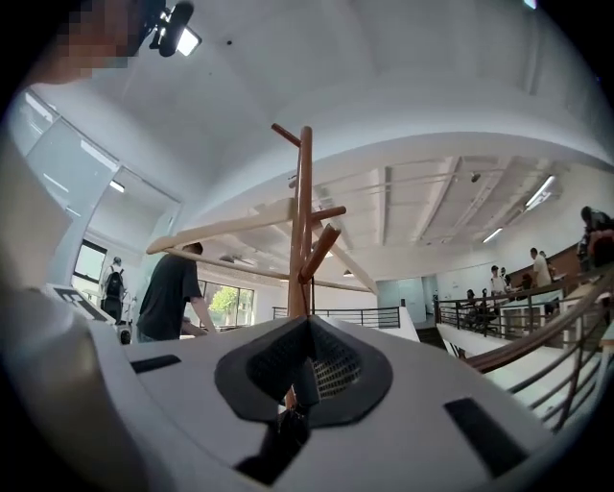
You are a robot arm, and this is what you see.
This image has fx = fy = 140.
Operator: The rack pole at <304, 221> and the spot at pixel <404, 236>: distance? (in meters) Just the number.
Robot: 5.78
Operator: please estimate depth for the rack pole at <304, 221>
(in meters) Just the number.
Robot: 0.24
Operator: Any idea how far the spot at pixel <379, 319> is from the spot at pixel <293, 126>? (in meters) Just the number.
Robot: 6.52
